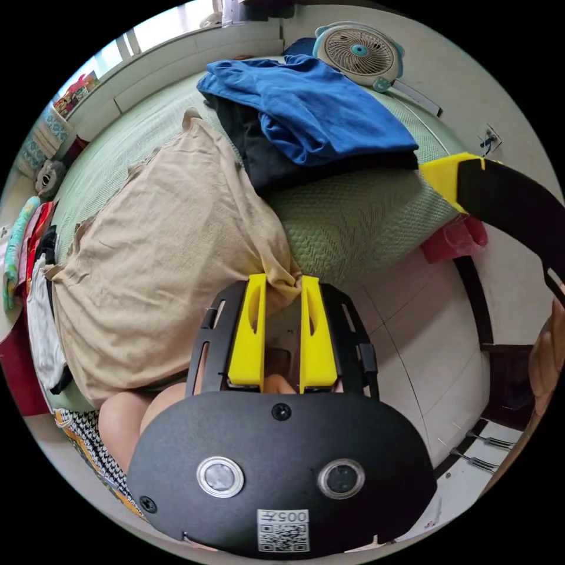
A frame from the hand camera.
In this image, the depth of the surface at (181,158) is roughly 19 cm.
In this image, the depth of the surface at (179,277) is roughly 18 cm.
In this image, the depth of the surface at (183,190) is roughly 19 cm.
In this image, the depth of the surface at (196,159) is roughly 19 cm.
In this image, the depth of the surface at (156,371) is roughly 19 cm.
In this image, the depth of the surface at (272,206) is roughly 20 cm.
